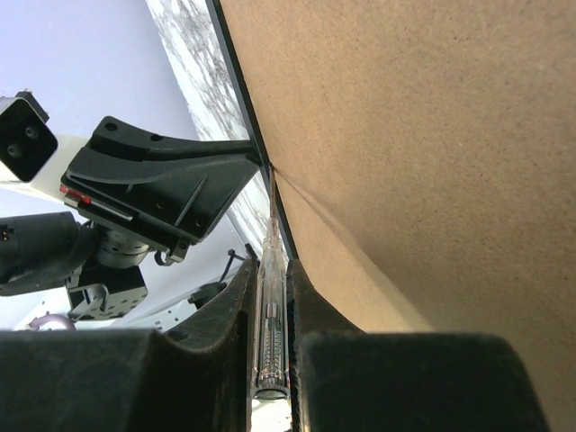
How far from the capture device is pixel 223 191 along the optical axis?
233 mm

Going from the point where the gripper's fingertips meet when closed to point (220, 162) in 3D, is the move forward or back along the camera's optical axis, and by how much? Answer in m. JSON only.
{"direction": "forward", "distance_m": 0.069}

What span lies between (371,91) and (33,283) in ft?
1.014

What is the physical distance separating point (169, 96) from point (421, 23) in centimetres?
67.7

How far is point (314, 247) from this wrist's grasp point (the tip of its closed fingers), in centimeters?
6.6

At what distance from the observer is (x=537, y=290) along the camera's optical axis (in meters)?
0.069

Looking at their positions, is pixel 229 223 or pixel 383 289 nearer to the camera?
pixel 383 289

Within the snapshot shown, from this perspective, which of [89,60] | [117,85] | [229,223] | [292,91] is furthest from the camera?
[229,223]

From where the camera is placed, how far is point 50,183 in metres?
0.233

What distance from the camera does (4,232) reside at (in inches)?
10.16

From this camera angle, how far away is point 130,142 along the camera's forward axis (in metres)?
0.238

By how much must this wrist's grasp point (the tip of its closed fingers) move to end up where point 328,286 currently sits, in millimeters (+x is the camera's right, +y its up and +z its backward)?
(29, -24, -75)

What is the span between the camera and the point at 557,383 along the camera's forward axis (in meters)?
0.076

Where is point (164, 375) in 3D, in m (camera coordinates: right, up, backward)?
(-0.015, -0.018, -0.041)

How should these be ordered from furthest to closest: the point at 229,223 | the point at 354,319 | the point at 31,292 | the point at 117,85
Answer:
the point at 229,223 > the point at 117,85 > the point at 31,292 > the point at 354,319

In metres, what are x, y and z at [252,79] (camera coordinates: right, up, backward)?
(-0.019, 0.069, -0.175)

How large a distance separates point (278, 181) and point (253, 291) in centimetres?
12.0

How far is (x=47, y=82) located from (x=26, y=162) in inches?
17.60

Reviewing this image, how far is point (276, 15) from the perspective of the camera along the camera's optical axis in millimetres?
120

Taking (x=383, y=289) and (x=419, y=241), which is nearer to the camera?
(x=419, y=241)

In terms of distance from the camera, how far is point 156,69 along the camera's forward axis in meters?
0.624

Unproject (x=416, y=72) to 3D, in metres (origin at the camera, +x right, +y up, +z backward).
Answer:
(0.026, 0.030, -0.073)

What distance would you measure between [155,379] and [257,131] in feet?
0.592

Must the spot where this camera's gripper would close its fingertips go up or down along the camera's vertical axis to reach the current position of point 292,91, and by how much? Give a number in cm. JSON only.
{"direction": "up", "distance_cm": 6.9}

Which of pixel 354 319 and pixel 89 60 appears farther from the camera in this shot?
pixel 89 60

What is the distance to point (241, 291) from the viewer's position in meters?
0.103

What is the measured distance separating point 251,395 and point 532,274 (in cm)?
7.1
